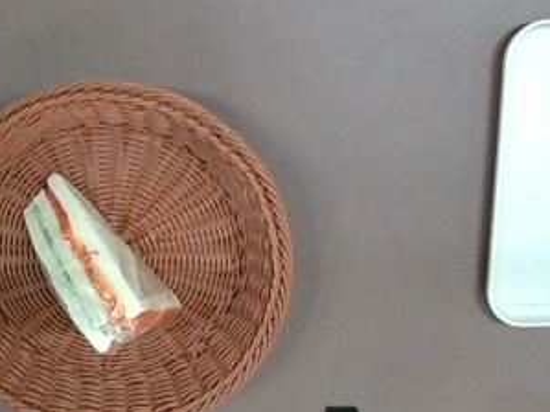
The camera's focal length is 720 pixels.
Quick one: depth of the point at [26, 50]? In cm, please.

56.4

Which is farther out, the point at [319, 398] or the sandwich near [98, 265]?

point at [319, 398]

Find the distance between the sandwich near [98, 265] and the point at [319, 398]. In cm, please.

26.2

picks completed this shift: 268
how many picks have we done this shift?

268 picks

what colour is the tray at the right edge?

White

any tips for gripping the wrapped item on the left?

Grip gently, it's soft and squashable

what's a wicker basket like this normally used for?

It's normally used for holding or serving food such as bread and snacks.

